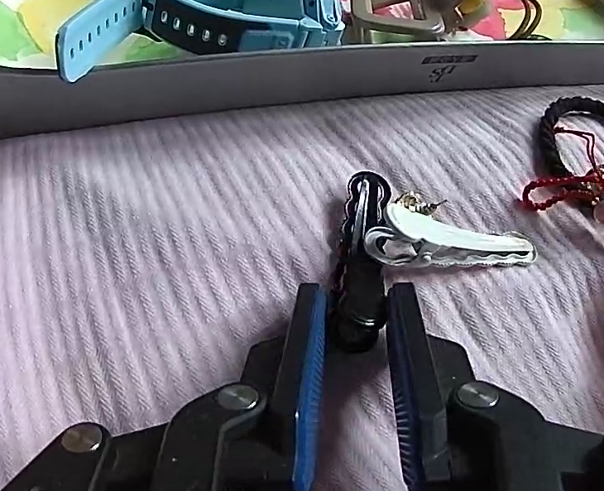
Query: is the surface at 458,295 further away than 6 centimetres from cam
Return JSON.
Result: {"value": true}
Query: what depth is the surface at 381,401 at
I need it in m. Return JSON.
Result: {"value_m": 0.118}
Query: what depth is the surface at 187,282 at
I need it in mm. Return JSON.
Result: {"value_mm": 131}
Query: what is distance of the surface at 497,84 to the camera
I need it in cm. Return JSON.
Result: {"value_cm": 19.4}
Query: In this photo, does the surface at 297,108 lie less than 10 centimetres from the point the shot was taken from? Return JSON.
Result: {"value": false}
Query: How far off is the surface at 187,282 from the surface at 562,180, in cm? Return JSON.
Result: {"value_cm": 12.5}
